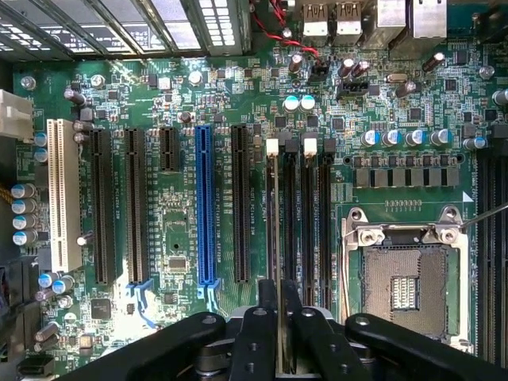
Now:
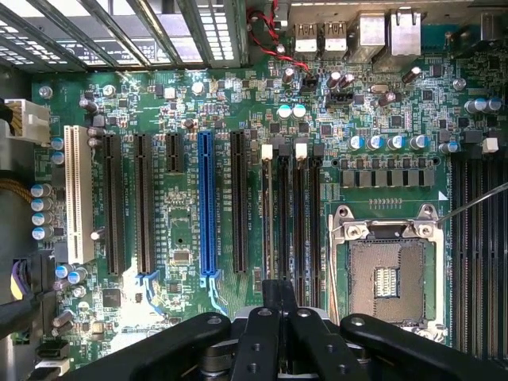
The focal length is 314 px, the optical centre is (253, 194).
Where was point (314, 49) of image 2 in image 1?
[325, 33]
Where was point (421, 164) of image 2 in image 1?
[444, 162]
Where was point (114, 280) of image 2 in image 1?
[104, 289]
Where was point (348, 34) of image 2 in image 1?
[363, 17]
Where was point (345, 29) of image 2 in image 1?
[360, 10]
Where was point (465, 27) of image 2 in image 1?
[494, 8]
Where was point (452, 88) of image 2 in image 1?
[478, 77]
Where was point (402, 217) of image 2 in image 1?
[421, 221]
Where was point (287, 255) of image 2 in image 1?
[294, 263]
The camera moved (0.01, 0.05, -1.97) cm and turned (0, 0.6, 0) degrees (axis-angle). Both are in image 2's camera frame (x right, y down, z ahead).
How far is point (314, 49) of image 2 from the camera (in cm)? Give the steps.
Same point in image 1: (325, 33)
Lens distortion: small
Without the rotation = (325, 33) rotated by (0, -0.6, 0) degrees = (322, 33)
Shift in y = 33 - 49 = -16 px
Pixels from centre = 33 - 194 = -161 px
Depth = (focal length * move down - pixels from centre * move ahead) / shift = (314 * 0.05 - (-161) * (-1.97)) / (-16) = (15.7 - 317.17) / (-16) = -301.47 / (-16) = 18.8 cm
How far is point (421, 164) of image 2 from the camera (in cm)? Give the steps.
Same point in image 1: (444, 162)
Lens distortion: small
Without the rotation = (444, 162) rotated by (0, -0.6, 0) degrees = (440, 162)
Shift in x = 440 - 421 = 19 px
Pixels from centre = 440 - 253 = 187 px
Depth = (focal length * move right - pixels from centre * move ahead) / shift = (314 * 0.01 - 187 * (-1.97)) / 19 = (3.14 - (-368.39)) / 19 = 371.53 / 19 = 19.6 cm
